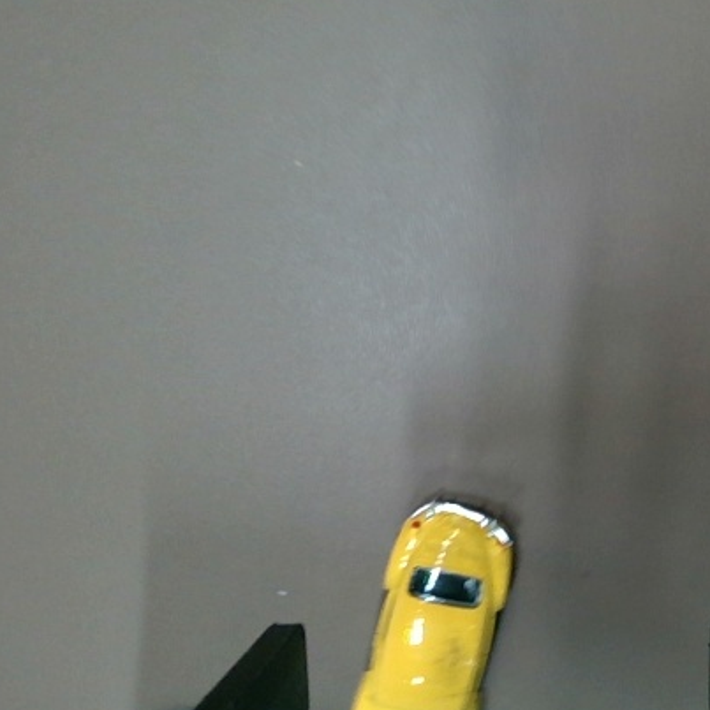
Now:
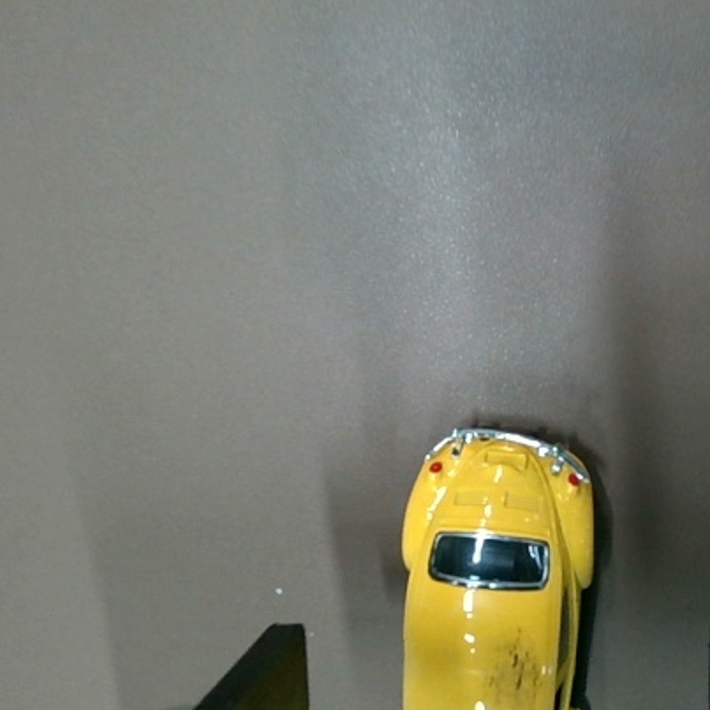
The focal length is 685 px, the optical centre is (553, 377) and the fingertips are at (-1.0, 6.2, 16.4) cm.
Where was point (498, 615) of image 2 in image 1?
[444, 622]
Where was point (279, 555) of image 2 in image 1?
[287, 567]
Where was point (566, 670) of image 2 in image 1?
[484, 658]
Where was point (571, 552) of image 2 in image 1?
[495, 587]
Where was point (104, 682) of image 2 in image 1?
[131, 663]
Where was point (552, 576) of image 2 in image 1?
[482, 601]
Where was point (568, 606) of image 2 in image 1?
[488, 621]
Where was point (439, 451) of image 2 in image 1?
[418, 515]
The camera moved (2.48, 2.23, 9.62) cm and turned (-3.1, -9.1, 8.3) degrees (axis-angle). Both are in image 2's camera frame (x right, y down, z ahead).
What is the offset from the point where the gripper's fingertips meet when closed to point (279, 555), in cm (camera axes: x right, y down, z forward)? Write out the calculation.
Same point in image 1: (287, 567)
Lens distortion: small
Corrected for the turn = (287, 567) rotated by (3.1, 9.1, -8.3) degrees = (434, 547)
Disparity in x = 434 - 279 = 155 px
Pixels from centre = 434 - 553 = -119 px
Depth = (focal length × move right - pixels from centre × move ahead) / disparity = (685 × 2.48 - (-119) × 9.62) / 155 = (1698.8 - (-1144.78)) / 155 = 2843.58 / 155 = 18.3 cm
Right of the camera = (x - centre x) × depth / focal length = (279 - 553) × 18.3 / 685 = -7.3 cm
Down from the camera = (y - centre y) × depth / focal length = (555 - 377) × 18.3 / 685 = 4.8 cm
From the fingertips = (right, down, depth) - fingertips = (-7.3, 4.8, 18.3) - (-1.0, 6.2, 16.4) = (-6.3, -1.4, 1.9) cm
Between the fingers? no
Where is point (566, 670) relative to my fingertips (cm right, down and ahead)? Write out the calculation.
Same point in image 1: (484, 658)
Lens distortion: small
Corrected for the turn = (484, 658) rotated by (3.1, 9.1, -8.3) degrees = (631, 615)
Disparity in x = 631 - 566 = 65 px
Pixels from centre = 631 - 553 = 78 px
Depth = (focal length × move right - pixels from centre × move ahead) / disparity = (685 × 2.48 - 78 × 9.62) / 65 = (1698.8 - 750.36) / 65 = 948.44 / 65 = 14.6 cm
Right of the camera = (x - centre x) × depth / focal length = (566 - 553) × 14.6 / 685 = 0.3 cm
Down from the camera = (y - centre y) × depth / focal length = (670 - 377) × 14.6 / 685 = 6.2 cm
From the fingertips = (right, down, depth) - fingertips = (0.3, 6.2, 14.6) - (-1.0, 6.2, 16.4) = (1.3, 0.0, -1.8) cm
Between the fingers? yes
